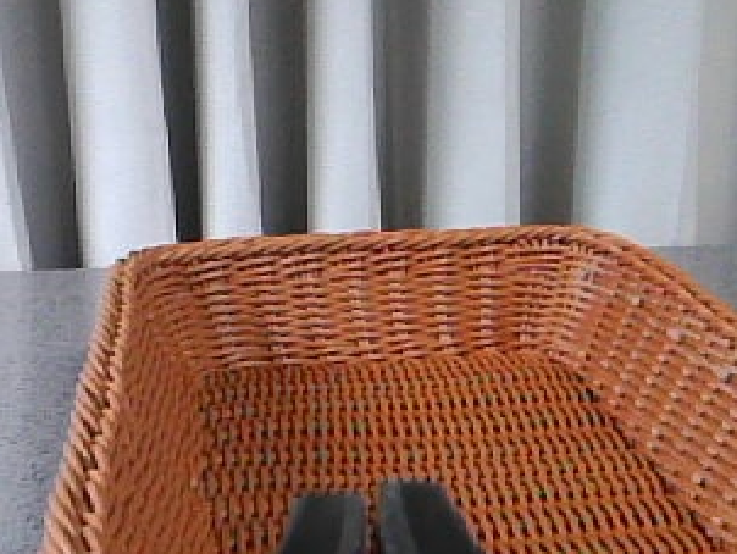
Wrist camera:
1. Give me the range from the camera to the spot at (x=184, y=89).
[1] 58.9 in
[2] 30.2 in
[2]
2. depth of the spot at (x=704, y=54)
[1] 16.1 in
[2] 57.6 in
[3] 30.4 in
[3]
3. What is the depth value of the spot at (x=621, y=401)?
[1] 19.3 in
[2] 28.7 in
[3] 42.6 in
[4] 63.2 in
[1]
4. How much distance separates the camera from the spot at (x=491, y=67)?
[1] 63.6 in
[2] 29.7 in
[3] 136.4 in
[2]
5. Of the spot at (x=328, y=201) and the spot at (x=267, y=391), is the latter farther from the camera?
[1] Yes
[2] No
[2]
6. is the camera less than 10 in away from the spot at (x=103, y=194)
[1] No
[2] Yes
[1]
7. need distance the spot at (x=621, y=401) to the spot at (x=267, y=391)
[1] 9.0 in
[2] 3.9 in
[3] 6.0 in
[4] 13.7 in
[3]
